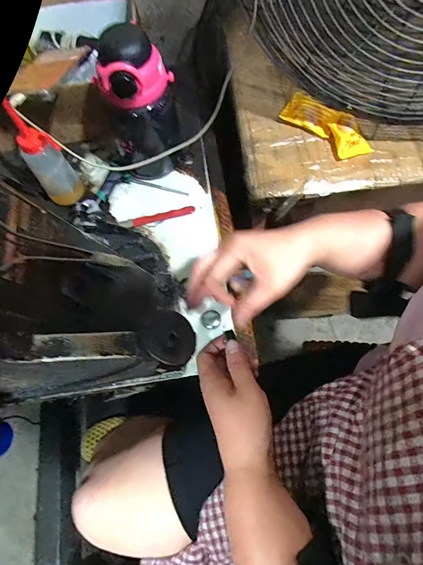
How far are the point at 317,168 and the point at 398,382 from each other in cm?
31.7

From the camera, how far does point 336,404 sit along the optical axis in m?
0.346

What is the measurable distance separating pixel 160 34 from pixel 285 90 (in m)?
0.345

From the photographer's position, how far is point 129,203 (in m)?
0.501

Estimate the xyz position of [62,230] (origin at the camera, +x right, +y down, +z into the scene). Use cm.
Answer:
(-13.2, -4.6, 28.9)

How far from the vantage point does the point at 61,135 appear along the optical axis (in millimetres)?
529

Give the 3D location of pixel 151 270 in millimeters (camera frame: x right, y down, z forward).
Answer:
(-83, -17, 450)

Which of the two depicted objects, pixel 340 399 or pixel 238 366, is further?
pixel 340 399

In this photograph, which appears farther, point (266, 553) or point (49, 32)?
point (49, 32)

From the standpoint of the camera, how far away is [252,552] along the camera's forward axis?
25.4 cm

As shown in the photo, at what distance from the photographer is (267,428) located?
0.291 meters

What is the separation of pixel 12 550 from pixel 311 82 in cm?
134.0

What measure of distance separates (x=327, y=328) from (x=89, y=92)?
975 millimetres

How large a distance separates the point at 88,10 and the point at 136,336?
0.567m

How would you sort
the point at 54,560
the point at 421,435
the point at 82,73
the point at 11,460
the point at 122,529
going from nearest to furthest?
the point at 421,435, the point at 122,529, the point at 82,73, the point at 54,560, the point at 11,460

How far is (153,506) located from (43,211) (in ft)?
1.242

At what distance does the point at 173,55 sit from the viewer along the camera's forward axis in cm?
69.9

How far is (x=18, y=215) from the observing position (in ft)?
0.813

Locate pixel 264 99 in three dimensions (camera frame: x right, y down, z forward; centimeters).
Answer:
(8.0, -27.7, 49.5)

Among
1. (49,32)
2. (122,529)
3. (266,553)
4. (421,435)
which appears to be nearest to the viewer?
(421,435)

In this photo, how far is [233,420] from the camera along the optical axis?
0.965 ft

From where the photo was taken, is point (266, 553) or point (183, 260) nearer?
point (266, 553)

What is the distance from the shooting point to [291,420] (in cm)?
39.2
